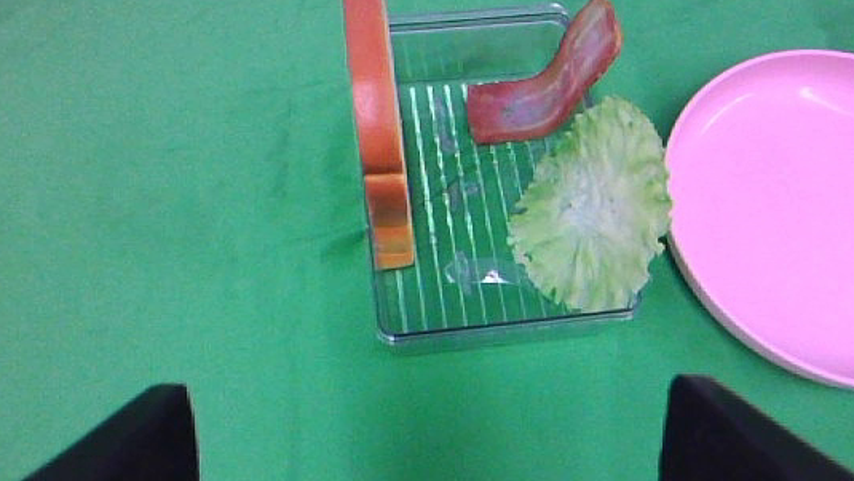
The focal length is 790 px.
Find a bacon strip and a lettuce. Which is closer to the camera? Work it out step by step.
Bacon strip: pixel (516, 111), depth ≈ 48.4 cm
Lettuce: pixel (591, 219), depth ≈ 42.7 cm
Comparison: 42.7 < 48.4
Answer: lettuce
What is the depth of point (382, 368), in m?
0.42
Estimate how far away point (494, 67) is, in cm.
49.8
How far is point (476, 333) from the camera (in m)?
0.40
